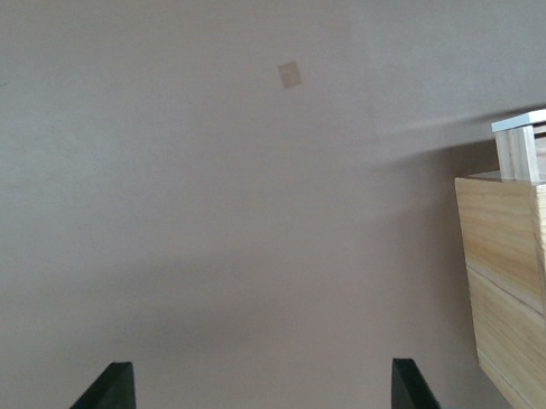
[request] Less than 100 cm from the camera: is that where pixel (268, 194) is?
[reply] Yes
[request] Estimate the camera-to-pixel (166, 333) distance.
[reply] 58.0 cm
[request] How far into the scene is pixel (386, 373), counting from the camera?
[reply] 56.3 cm
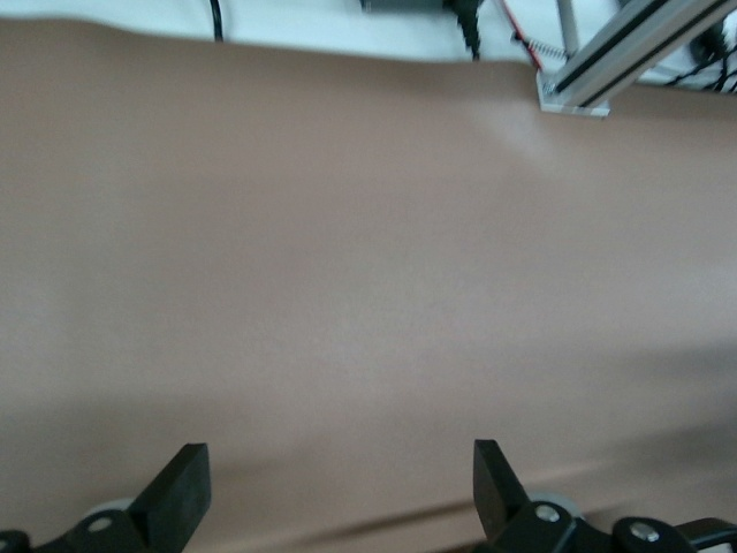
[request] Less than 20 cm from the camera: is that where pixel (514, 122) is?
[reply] No
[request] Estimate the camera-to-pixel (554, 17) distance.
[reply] 46.6 cm
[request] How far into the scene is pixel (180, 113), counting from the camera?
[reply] 33.1 cm
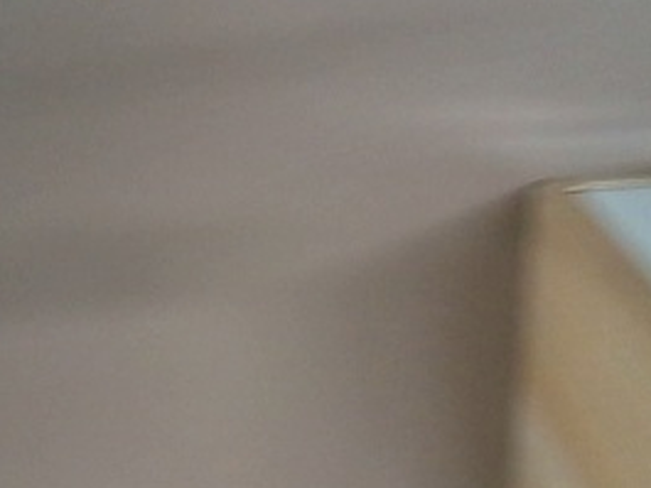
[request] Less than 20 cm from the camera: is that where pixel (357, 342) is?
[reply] No
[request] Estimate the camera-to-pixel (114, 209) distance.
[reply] 38.8 cm
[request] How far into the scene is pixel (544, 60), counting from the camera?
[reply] 38.5 cm
